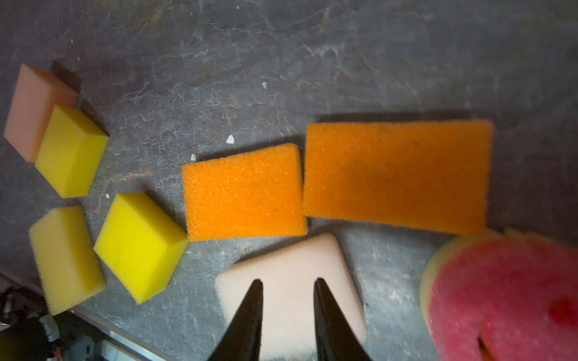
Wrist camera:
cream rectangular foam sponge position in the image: [282, 259]
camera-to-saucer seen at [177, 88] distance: not found
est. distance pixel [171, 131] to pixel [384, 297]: 25.5cm
